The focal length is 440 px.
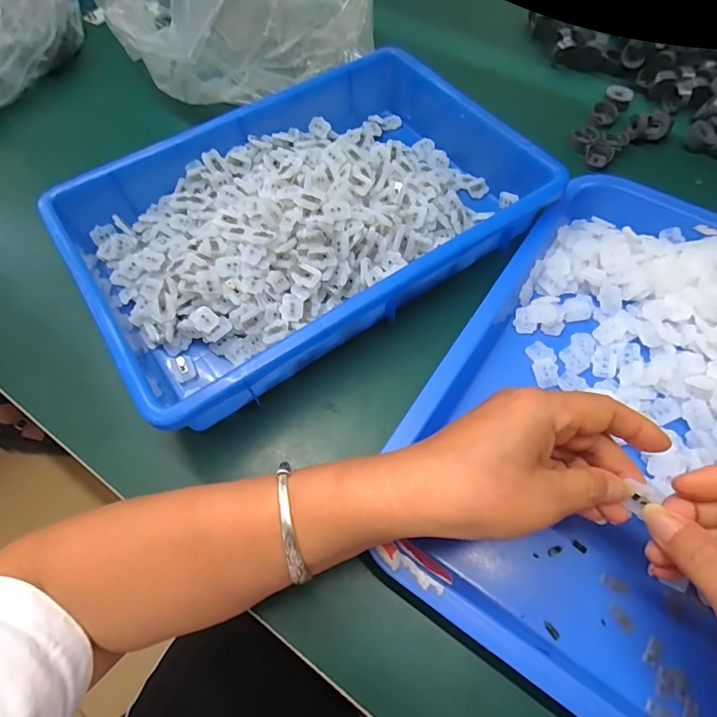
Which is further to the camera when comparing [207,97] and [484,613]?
[207,97]

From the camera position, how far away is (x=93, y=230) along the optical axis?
1.273 ft

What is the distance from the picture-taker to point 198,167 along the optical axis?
0.398 m

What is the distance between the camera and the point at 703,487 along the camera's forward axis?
22.4 cm

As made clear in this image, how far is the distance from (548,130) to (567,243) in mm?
193

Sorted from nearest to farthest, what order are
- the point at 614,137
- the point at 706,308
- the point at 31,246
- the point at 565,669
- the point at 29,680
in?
the point at 29,680, the point at 565,669, the point at 706,308, the point at 31,246, the point at 614,137

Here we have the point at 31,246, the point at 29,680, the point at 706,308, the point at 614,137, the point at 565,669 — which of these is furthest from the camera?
the point at 614,137

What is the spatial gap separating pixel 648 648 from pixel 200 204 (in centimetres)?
45.6

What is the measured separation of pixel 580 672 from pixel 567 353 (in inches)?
8.13

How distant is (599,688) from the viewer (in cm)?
24.7

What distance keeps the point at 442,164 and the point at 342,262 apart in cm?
18.2

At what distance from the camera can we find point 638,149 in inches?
18.53

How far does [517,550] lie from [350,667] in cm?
12.5

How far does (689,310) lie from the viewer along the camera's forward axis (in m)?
0.328

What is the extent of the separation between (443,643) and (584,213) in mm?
369

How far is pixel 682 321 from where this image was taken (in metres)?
0.333

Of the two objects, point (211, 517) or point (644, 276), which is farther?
point (644, 276)

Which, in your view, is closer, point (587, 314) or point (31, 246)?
point (587, 314)

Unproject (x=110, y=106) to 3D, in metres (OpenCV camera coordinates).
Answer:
(-0.332, -0.337, 0.583)

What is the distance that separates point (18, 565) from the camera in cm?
23.1

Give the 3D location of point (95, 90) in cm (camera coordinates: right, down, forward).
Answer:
(-34.3, -34.9, 56.9)

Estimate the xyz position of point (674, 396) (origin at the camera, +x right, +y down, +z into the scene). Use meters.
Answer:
(0.226, 0.027, 0.312)

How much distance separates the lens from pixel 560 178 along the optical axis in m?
0.352
